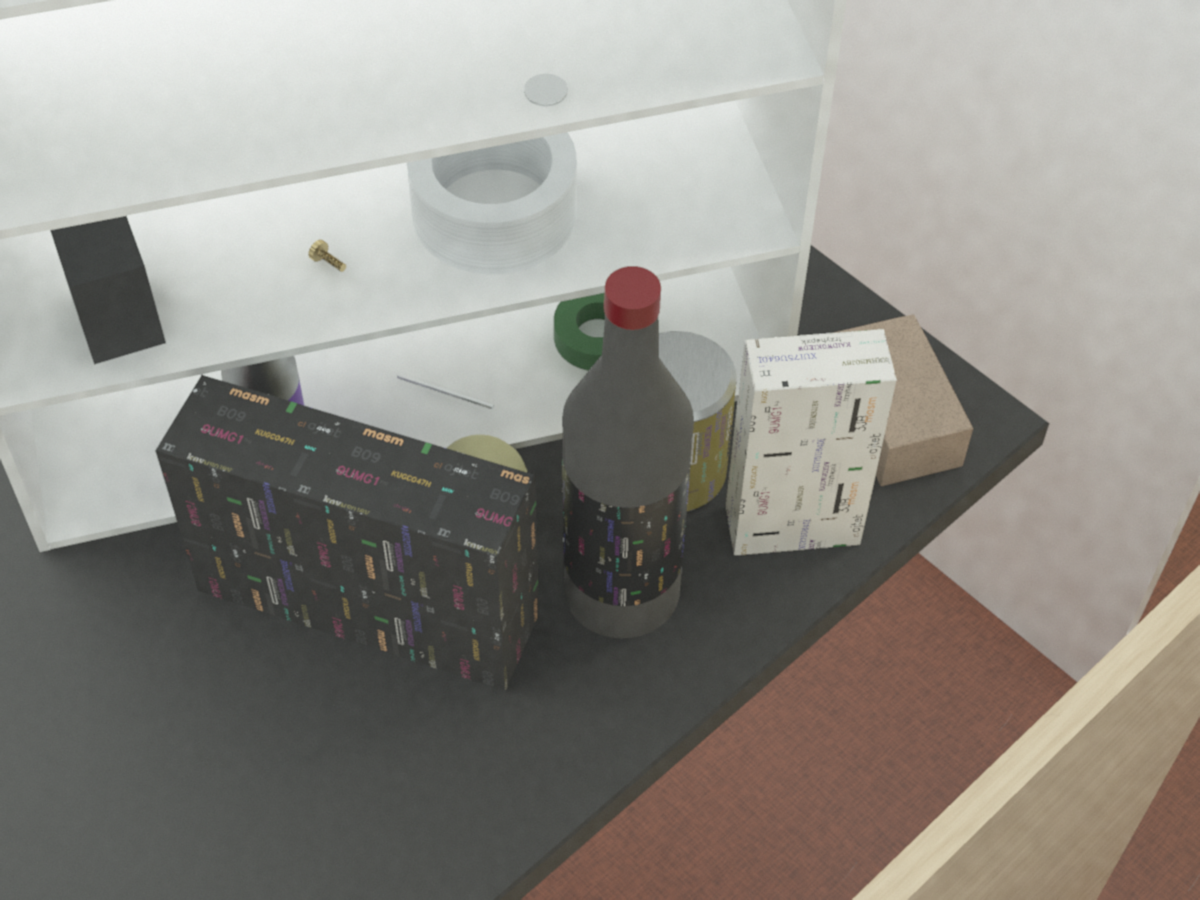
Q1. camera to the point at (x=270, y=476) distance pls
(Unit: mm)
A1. roughly 1106mm

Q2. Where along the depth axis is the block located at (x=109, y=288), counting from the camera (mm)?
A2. roughly 1114mm

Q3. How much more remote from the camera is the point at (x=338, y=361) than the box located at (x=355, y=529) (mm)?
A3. roughly 241mm

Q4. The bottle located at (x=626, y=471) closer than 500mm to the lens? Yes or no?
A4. no

